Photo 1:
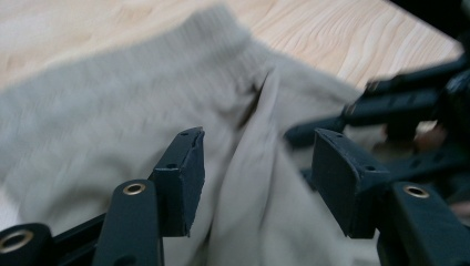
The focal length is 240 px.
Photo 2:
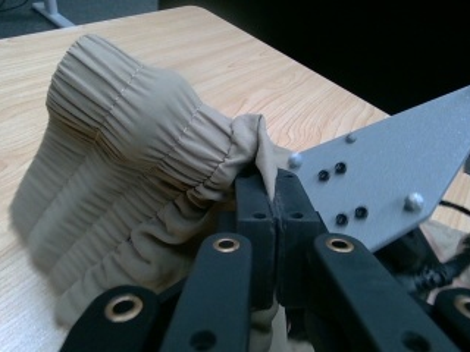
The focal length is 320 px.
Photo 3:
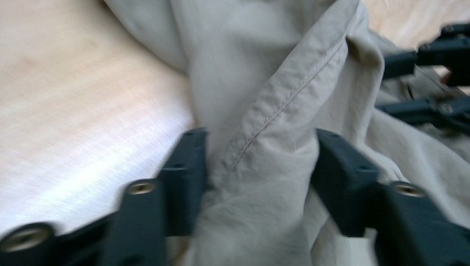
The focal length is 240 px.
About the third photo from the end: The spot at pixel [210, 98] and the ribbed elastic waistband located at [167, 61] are 52 millimetres apart.
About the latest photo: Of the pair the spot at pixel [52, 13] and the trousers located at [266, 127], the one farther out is the spot at pixel [52, 13].
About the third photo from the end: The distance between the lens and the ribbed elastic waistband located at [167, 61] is 212 millimetres.
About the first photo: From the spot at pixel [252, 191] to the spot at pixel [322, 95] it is 119 millimetres.
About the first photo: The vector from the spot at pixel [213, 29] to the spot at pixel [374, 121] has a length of 164 millimetres.
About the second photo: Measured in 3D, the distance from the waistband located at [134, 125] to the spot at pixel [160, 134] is 9 millimetres.
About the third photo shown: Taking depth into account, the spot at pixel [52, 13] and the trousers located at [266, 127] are 202 millimetres apart.
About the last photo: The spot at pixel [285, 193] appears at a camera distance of 88 millimetres.
